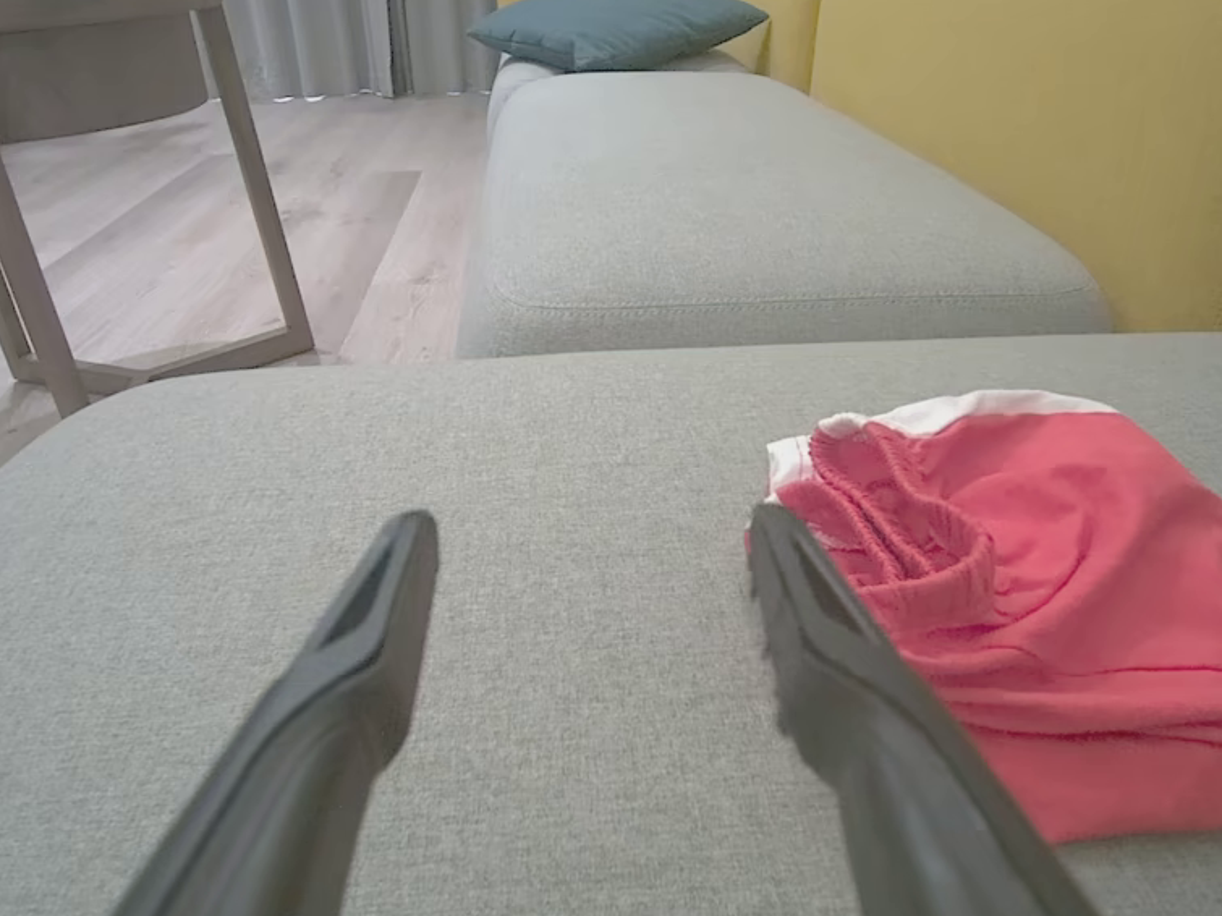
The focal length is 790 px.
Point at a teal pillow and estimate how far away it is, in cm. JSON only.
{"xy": [607, 26], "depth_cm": 155.5}
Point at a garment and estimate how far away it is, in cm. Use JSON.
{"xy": [1031, 544], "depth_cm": 24.8}
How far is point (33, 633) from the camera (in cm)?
28.7
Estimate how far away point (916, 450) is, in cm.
27.3
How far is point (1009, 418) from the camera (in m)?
0.299
